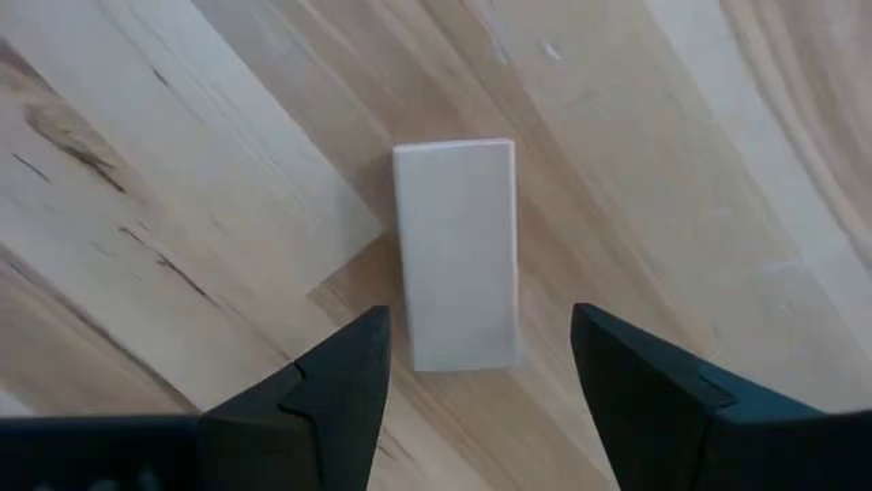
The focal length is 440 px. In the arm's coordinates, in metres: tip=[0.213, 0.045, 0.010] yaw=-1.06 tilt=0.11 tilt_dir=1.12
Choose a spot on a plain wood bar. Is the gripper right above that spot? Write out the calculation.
Plain wood bar: at (455, 254)
Where the gripper would land: (486, 303)
Error right in the image ≈ -0.008 m
Error up in the image ≈ 0.014 m
Image right, in the arm's axes = (cos(yaw), sin(yaw)) = (cos(-1.06), sin(-1.06)) = (0.489, -0.872)
Image up, in the arm's axes = (-sin(yaw), cos(yaw)) = (0.872, 0.489)
Move = error right × image right + error up × image up = -0.008 × (0.489, -0.872) + 0.014 × (0.872, 0.489) = (0.008, 0.014) m
Goal = tip + move = (0.213, 0.045) + (0.008, 0.014) = (0.221, 0.059) m
Length of the move = √(0.008² + 0.014²) = 0.016 m
Lined up (within 0.02 m)? 0.016 < 0.02, so yes
